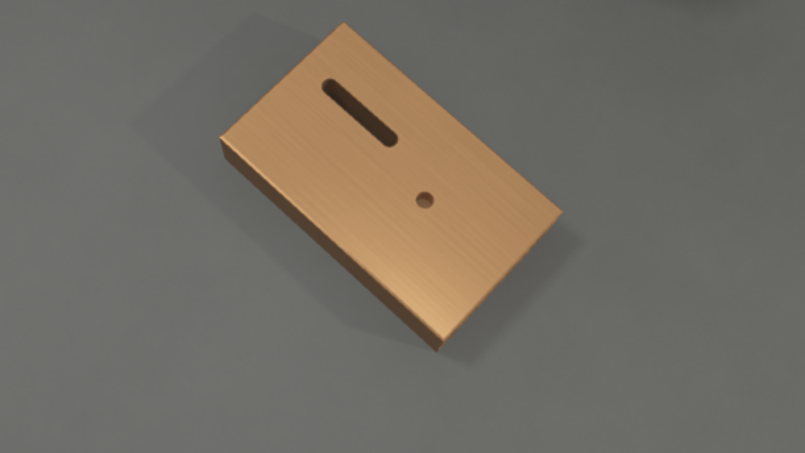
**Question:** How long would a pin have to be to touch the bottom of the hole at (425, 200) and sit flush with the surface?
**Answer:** About 6 mm

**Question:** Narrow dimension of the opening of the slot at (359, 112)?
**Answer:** About 5 mm

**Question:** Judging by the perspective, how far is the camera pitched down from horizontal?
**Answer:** About 73 degrees

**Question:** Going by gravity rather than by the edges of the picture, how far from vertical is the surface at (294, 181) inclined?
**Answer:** About 90 degrees

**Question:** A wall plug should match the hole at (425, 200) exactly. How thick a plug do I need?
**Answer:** About 5 mm

